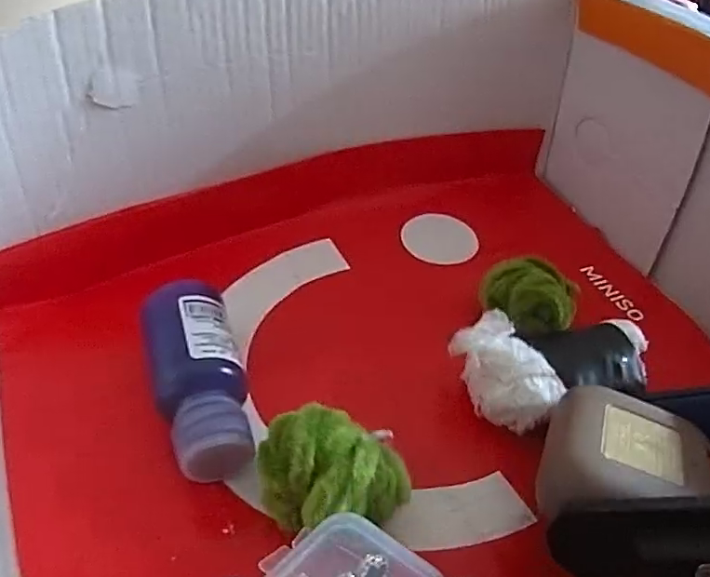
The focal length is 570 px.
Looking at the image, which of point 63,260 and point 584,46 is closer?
point 63,260

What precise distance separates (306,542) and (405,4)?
0.192 metres

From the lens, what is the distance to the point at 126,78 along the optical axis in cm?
17.4

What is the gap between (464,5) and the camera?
0.695ft

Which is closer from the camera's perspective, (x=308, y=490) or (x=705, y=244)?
(x=308, y=490)

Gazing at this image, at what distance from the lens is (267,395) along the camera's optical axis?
16.8 centimetres

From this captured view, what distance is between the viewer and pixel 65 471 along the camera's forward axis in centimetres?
14.4

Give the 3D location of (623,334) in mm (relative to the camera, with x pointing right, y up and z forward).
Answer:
(84, -11, 166)

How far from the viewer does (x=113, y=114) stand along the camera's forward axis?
17.9cm

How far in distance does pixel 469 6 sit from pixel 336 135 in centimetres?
7.8

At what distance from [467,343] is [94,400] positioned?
0.382 feet

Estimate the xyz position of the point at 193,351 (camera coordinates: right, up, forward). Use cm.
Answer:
(-4.3, -1.6, 14.8)

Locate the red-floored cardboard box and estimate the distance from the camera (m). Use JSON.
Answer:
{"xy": [199, 83], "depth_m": 0.188}

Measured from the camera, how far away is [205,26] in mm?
178

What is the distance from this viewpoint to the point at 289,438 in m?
0.134

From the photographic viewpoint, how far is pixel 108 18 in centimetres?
16.0

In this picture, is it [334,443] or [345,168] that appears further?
[345,168]

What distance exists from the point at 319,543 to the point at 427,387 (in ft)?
0.245

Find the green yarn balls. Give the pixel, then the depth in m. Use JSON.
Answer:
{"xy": [332, 463], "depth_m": 0.127}
